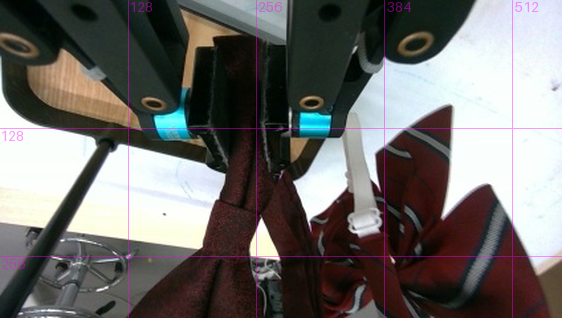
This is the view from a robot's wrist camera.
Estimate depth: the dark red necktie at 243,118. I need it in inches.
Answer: 3.6 inches
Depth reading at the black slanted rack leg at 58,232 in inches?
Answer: 5.1 inches
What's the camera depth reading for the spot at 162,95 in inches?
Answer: 2.6 inches
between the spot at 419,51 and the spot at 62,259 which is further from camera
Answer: the spot at 62,259
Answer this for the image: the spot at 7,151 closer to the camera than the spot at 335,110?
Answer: nope
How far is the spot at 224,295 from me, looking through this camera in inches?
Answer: 3.5 inches
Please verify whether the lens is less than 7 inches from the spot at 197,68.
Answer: yep
